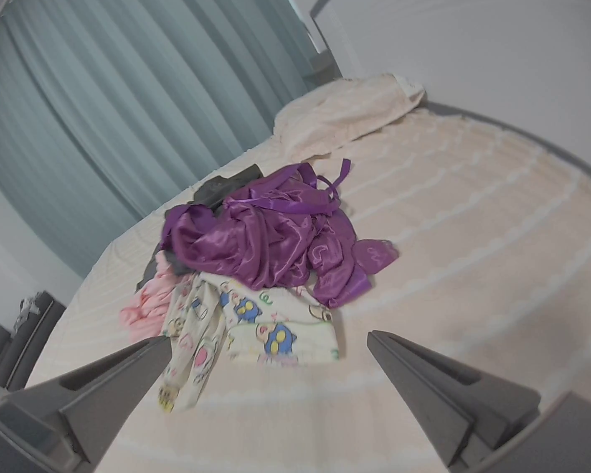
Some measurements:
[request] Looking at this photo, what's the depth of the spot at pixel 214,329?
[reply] The spot at pixel 214,329 sits about 11.3 inches away.
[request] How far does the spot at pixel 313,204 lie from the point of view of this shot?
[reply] Estimated at 12.8 inches.
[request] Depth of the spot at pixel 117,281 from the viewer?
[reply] Looks like 26.0 inches.
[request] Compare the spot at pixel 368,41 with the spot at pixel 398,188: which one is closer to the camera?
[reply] The spot at pixel 398,188 is closer to the camera.
